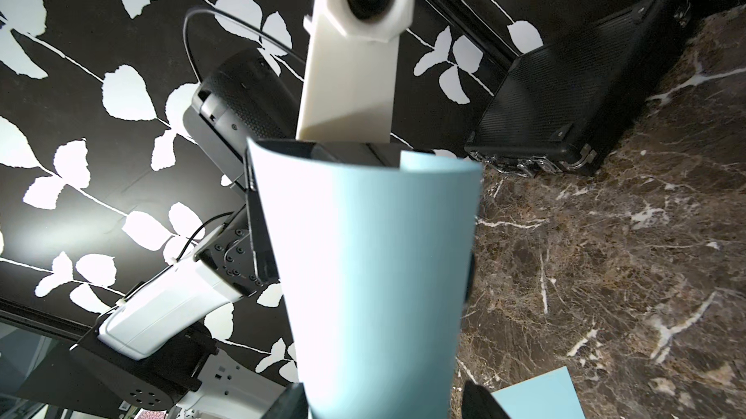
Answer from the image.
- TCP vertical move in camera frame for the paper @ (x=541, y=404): Down
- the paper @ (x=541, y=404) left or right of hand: Right
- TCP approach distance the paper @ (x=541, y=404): 134 mm
